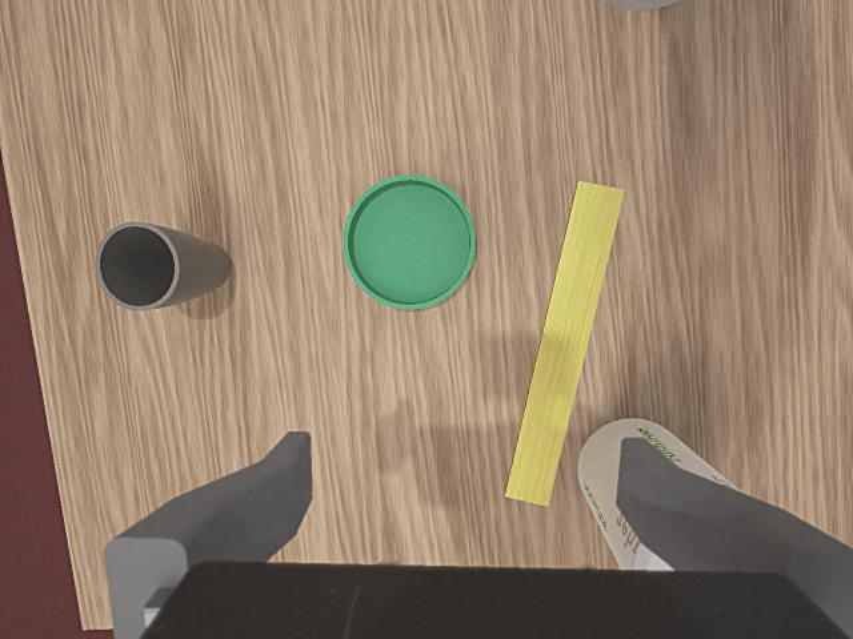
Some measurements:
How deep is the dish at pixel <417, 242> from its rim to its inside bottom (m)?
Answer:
0.012
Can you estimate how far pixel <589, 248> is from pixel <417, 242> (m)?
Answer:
0.105
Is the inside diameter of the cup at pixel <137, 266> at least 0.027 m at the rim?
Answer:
Yes.
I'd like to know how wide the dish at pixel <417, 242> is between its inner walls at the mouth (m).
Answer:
0.075
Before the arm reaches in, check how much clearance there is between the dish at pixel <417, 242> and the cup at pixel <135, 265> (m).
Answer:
0.077
